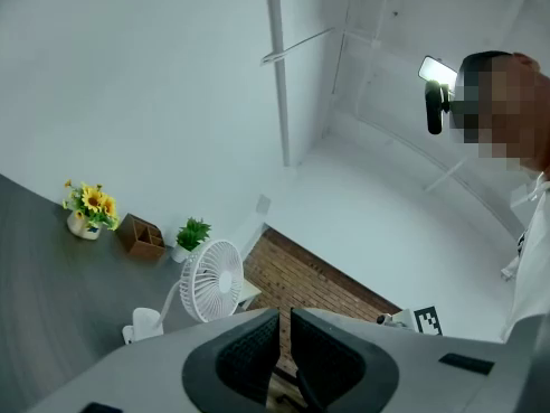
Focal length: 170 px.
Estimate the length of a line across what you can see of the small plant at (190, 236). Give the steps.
Actual size ≈ 20.4 cm
Endpoints: (181, 248), (204, 221)
Size in pixels = √((204 − 181)² + (248 − 221)²) = 35 px
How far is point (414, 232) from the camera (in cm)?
174.7
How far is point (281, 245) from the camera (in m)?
2.004
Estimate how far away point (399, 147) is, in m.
1.748
